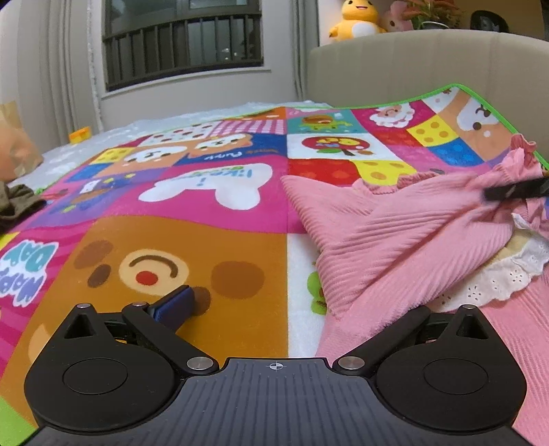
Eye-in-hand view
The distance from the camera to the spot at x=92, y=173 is 16.8 inches.
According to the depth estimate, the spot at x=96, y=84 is 57.9 inches from the camera.
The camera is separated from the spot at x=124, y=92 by 62.8 inches.
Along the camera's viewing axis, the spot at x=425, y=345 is 2.4 inches out.
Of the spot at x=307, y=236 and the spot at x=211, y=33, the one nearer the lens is the spot at x=307, y=236.
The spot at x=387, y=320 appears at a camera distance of 3.9 inches.
